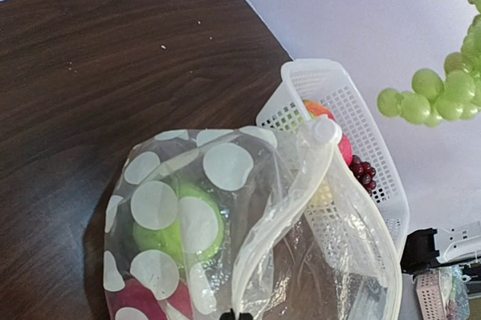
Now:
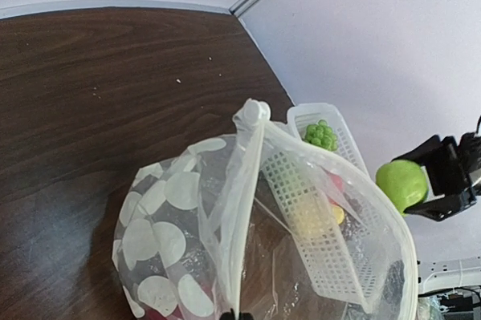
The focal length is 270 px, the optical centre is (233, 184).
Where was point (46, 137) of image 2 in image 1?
[20, 118]
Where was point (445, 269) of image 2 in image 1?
[464, 236]
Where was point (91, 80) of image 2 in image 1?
[67, 56]
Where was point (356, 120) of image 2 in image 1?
[365, 78]
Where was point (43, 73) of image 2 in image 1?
[16, 55]
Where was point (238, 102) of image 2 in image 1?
[232, 65]
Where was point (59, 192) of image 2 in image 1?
[35, 172]
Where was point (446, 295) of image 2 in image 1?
[469, 264]
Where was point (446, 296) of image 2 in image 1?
[468, 265]
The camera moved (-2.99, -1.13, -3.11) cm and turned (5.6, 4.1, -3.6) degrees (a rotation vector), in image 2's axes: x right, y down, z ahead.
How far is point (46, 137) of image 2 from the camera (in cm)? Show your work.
Same point in image 1: (20, 118)
Lens distortion: too large to triangulate
Depth by eye ≈ 22.0 cm
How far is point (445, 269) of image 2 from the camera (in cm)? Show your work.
Same point in image 1: (464, 236)
Lens distortion: too large to triangulate
Depth by eye ≈ 43.4 cm
